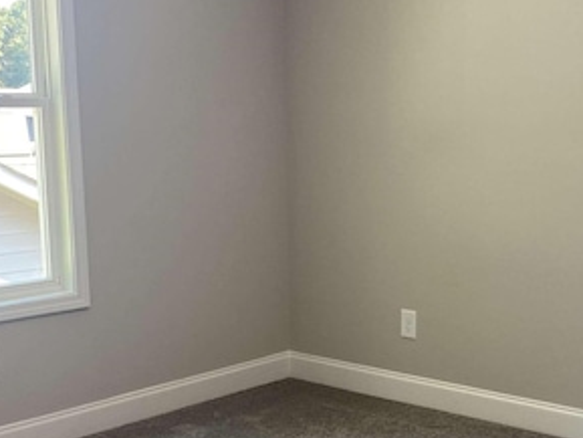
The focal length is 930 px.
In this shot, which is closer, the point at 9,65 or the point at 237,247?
the point at 9,65

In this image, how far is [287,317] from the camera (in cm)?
463

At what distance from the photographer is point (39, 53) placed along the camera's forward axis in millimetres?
3711

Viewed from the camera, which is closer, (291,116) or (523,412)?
(523,412)

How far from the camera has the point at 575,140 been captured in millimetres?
3523

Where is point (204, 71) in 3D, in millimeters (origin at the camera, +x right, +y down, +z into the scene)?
(-377, -641, 4206)

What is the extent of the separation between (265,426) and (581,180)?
5.29 feet

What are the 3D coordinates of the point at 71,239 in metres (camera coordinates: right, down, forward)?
(-0.87, 0.08, 3.76)

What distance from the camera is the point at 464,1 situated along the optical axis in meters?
3.82

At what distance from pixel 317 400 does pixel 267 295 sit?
602 millimetres

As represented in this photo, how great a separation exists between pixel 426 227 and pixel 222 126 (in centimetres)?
103

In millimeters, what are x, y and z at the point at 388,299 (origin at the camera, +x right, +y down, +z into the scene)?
(442, 368, 4220)

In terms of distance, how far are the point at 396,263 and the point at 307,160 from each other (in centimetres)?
70

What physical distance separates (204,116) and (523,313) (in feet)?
5.36

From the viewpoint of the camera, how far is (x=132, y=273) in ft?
13.0

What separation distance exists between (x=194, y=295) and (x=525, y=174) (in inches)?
60.9

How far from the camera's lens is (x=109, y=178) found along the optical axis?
3.87 metres

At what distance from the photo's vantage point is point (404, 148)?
4.09 meters

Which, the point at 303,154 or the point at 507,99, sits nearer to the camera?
the point at 507,99

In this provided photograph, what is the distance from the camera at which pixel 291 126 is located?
455 cm

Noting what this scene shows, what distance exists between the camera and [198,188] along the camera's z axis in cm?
420
